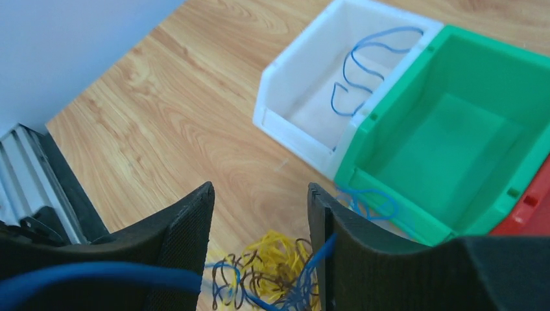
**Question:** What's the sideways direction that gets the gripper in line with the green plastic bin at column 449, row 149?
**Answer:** right

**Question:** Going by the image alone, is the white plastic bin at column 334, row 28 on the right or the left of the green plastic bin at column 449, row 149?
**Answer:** left

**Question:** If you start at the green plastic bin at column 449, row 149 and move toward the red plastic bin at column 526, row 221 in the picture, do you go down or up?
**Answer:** down

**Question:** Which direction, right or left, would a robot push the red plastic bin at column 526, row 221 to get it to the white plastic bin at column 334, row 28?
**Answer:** left

